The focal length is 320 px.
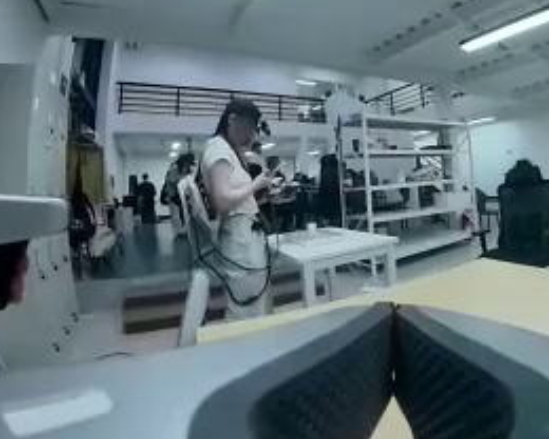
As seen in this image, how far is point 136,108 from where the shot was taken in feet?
23.668

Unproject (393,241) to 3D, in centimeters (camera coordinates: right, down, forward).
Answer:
(62.9, 13.6, 166.8)

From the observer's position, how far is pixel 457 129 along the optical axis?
3943 millimetres

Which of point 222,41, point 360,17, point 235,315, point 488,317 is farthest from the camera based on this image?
point 222,41

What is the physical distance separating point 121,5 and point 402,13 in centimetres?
283.3

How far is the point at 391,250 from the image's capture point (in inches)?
65.92

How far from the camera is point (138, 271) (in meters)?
3.443

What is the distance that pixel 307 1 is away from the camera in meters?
2.625

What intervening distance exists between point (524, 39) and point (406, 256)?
3.338m

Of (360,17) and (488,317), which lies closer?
(488,317)

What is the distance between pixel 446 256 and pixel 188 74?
6.186 m

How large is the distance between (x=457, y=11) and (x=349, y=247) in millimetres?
2686

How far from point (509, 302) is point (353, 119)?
129.76 inches

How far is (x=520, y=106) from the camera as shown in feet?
12.918

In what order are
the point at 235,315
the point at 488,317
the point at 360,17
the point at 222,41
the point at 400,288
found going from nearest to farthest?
1. the point at 488,317
2. the point at 400,288
3. the point at 235,315
4. the point at 360,17
5. the point at 222,41

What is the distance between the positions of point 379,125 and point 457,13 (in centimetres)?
165.6

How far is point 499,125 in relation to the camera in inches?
171.29

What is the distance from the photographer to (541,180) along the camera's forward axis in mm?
1818

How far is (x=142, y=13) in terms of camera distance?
294.7cm

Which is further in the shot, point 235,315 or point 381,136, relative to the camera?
point 381,136

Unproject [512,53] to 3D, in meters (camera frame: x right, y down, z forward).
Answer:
(3.203, -2.296, 3.193)

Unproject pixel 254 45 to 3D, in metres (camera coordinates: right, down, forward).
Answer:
(-0.322, -1.885, 3.329)

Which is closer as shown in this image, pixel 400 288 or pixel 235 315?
pixel 400 288
